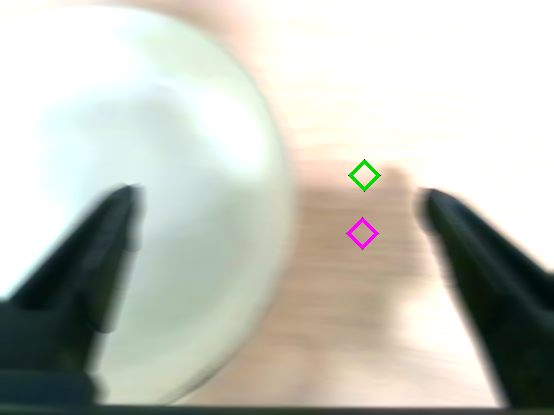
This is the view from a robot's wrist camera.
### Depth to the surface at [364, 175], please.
Approximately 15.0 cm.

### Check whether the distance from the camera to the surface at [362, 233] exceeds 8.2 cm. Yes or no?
yes

